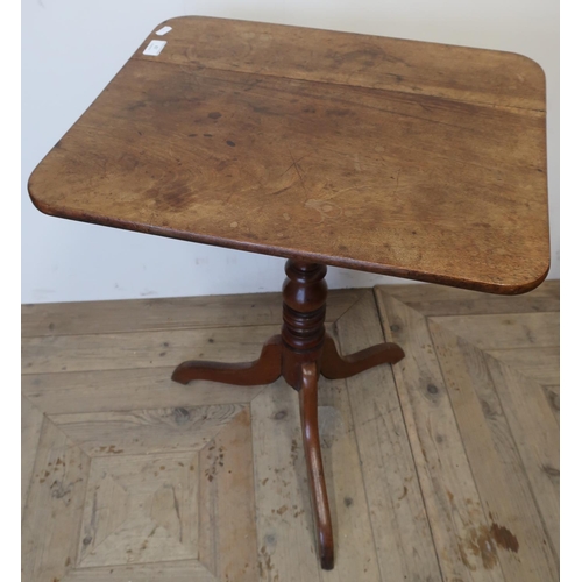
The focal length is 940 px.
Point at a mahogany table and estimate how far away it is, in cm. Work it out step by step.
Pixel: (318, 175)
Endpoints: (57, 147), (546, 198)
Apparent span = √((546 − 57)² + (198 − 147)²) = 492 px
Real span ≈ 67.5 cm
Depth = focal length × real span ÷ apparent span = 940 × 67.5 ÷ 492 = 129.0 cm
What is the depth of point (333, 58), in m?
1.43
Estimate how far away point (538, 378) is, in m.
1.80
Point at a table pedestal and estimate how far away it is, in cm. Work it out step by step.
Pixel: (300, 371)
Endpoints: (289, 262), (324, 567)
Apparent span = √((324 − 289)² + (567 − 262)²) = 307 px
Real span ≈ 53.4 cm
Depth = focal length × real span ÷ apparent span = 940 × 53.4 ÷ 307 = 163.5 cm
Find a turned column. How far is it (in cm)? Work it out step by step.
Pixel: (303, 318)
Endpoints: (297, 389), (307, 263)
Apparent span = √((307 − 297)² + (389 − 263)²) = 126 px
Real span ≈ 21.3 cm
Depth = focal length × real span ÷ apparent span = 940 × 21.3 ÷ 126 = 158.9 cm
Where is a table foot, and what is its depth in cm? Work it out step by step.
Pixel: (316, 462)
Endpoints: (304, 364), (327, 569)
Apparent span = √((327 − 304)² + (569 − 364)²) = 206 px
Real span ≈ 34.7 cm
Depth = focal length × real span ÷ apparent span = 940 × 34.7 ÷ 206 = 158.3 cm
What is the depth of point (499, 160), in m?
1.28
